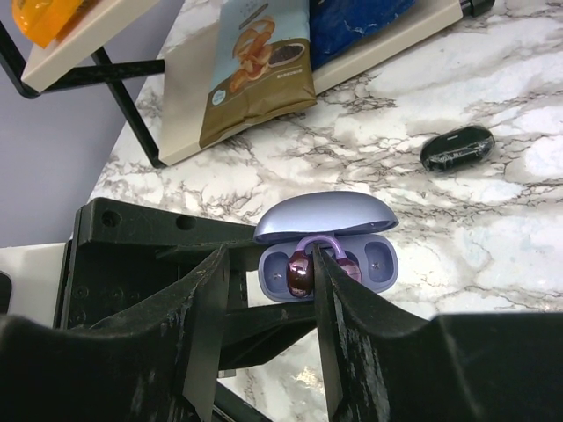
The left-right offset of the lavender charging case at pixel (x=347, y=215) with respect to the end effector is 31mm right.
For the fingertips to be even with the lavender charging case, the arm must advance 7mm.
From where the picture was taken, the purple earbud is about 145mm away.
